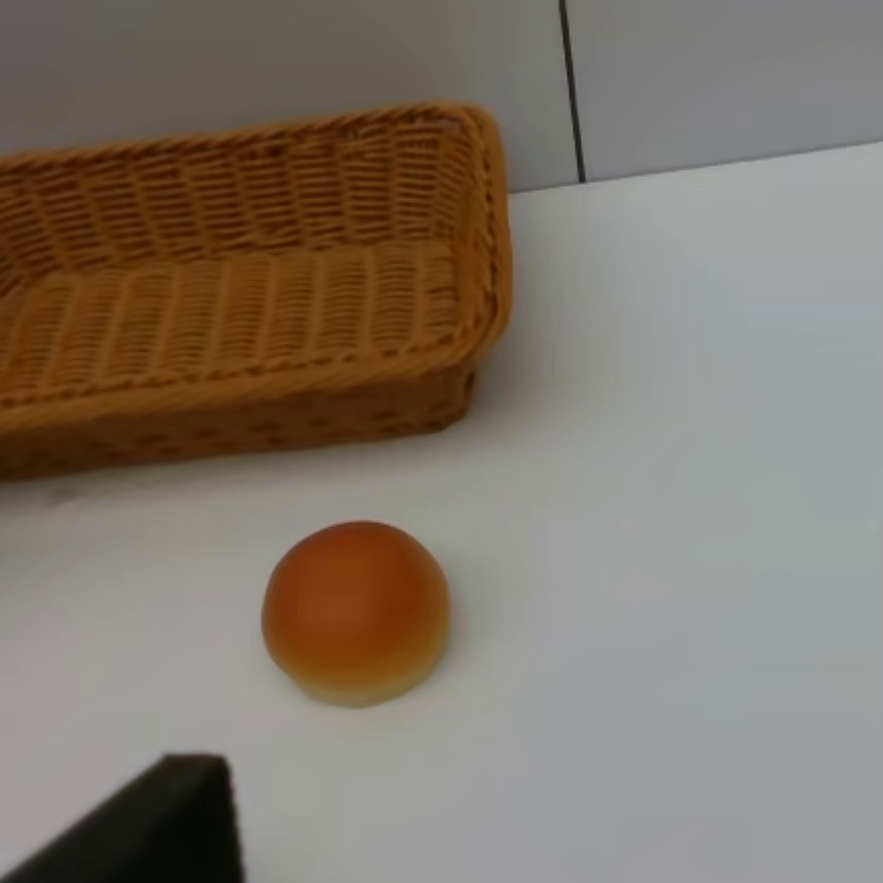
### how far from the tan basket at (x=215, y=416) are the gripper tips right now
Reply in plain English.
Distance from the fingertips to the tan basket at (x=215, y=416): 428 mm.

